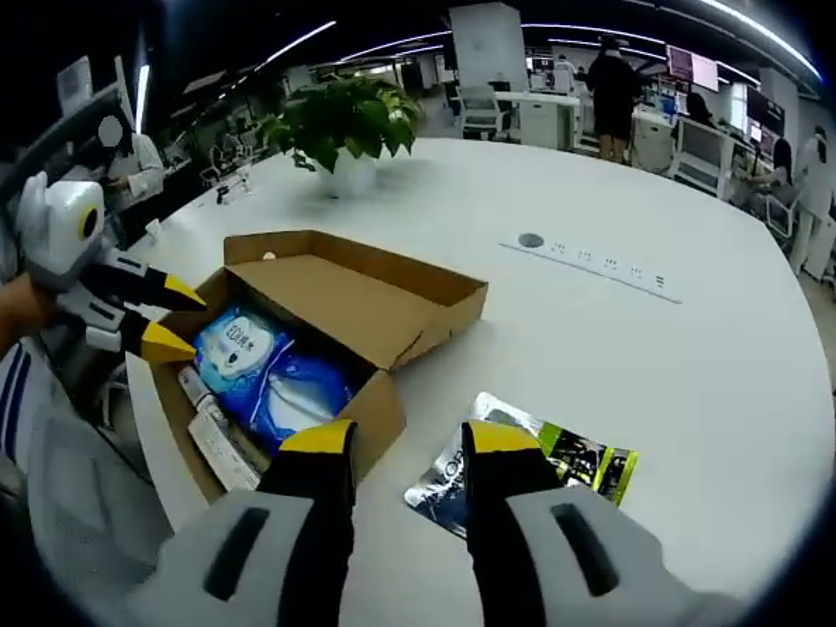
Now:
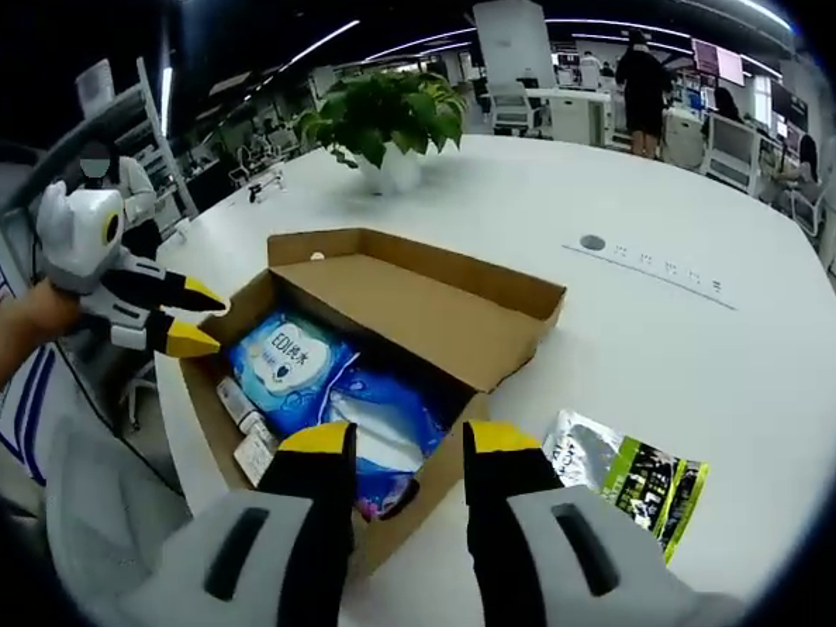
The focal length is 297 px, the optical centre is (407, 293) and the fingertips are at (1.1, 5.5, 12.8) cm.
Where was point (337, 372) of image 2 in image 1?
[275, 356]
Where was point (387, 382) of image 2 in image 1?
[316, 364]
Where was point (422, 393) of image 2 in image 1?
[342, 373]
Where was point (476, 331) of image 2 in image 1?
[394, 321]
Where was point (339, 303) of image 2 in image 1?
[283, 298]
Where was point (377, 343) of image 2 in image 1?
[311, 332]
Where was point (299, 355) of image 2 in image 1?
[247, 344]
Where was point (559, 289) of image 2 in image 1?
[479, 284]
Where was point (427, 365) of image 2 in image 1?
[345, 349]
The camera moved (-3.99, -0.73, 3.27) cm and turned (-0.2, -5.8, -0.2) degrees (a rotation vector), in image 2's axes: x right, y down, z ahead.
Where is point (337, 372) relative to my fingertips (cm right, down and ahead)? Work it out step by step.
Match in image 1: (275, 356)
Lens distortion: too large to triangulate
Depth by eye ~ 23.7 cm
Right of the camera ~ -5.8 cm
Down from the camera ~ 6.5 cm
Offset = (right, down, depth) - fingertips = (-5.8, 6.5, 23.7) - (1.1, 5.5, 12.8) = (-6.9, 1.0, 10.9) cm
Would closing now pinch that exact spot? no
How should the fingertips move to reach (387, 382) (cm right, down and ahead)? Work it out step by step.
Match in image 1: (316, 364)
Lens distortion: too large to triangulate
Depth by eye ~ 21.7 cm
Right of the camera ~ -1.5 cm
Down from the camera ~ 6.7 cm
Offset = (right, down, depth) - fingertips = (-1.5, 6.7, 21.7) - (1.1, 5.5, 12.8) = (-2.6, 1.2, 8.9) cm
Would closing now pinch that exact spot? no
